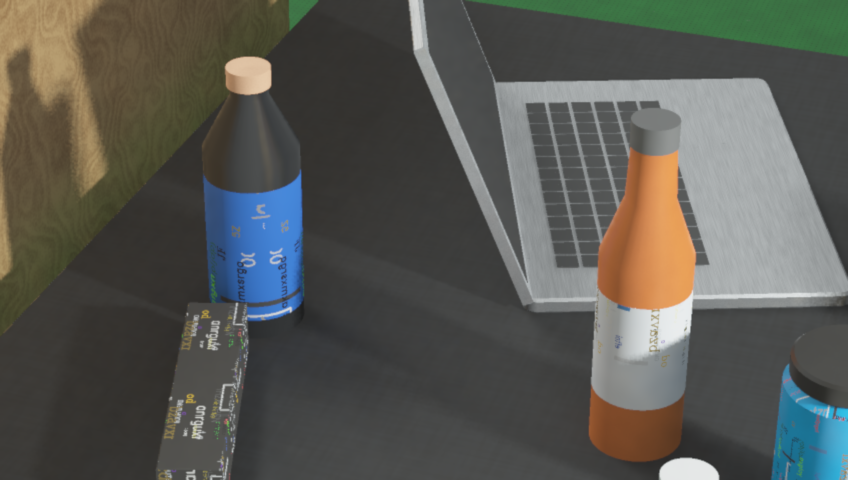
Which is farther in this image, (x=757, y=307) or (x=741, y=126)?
(x=741, y=126)

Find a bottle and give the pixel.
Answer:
[254,204]

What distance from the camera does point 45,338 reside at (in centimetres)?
150.7

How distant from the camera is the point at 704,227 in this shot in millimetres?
1621

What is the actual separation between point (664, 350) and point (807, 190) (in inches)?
14.66

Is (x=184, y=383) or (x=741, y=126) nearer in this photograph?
(x=184, y=383)

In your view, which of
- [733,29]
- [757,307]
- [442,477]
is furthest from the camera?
[733,29]

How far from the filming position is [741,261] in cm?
157.9

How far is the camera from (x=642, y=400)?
136.2cm

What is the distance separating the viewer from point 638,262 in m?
1.316

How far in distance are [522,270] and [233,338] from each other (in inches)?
8.68

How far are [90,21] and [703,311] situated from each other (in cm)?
52.8

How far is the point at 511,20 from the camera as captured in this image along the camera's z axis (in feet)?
6.451

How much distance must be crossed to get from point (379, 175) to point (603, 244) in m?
0.406

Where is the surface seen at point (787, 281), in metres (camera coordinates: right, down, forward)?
(0.261, 0.030, 1.555)

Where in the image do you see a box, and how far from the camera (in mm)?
(205, 394), 1382 mm

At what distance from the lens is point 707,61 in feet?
6.217

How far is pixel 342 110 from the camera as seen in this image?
5.937 feet

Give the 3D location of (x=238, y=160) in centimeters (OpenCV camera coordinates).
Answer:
(-12.3, -5.3, 144.0)
